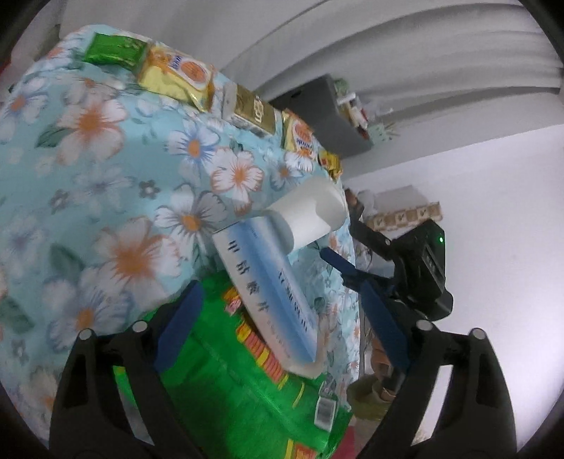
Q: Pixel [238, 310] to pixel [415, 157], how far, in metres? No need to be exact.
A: 1.53
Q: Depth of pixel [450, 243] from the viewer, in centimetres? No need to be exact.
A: 148
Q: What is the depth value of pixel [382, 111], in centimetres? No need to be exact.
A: 114
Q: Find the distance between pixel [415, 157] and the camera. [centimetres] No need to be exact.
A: 124
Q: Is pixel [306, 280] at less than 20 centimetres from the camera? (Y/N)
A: N
